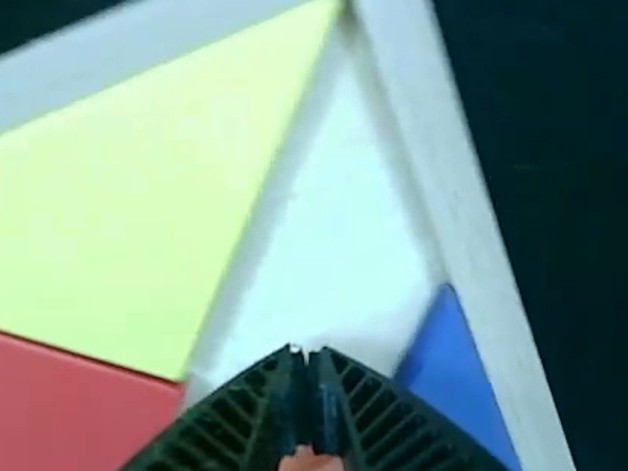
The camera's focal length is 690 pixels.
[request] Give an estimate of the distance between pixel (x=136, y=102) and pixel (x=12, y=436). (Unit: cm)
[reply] approximately 6.9cm
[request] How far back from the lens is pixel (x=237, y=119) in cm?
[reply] approximately 12.3cm
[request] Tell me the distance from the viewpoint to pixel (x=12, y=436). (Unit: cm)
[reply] approximately 13.7cm
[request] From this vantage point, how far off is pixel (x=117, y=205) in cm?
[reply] approximately 12.6cm
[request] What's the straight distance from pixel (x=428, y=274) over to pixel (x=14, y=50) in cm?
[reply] approximately 8.2cm
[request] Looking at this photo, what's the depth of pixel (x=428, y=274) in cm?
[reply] approximately 13.5cm
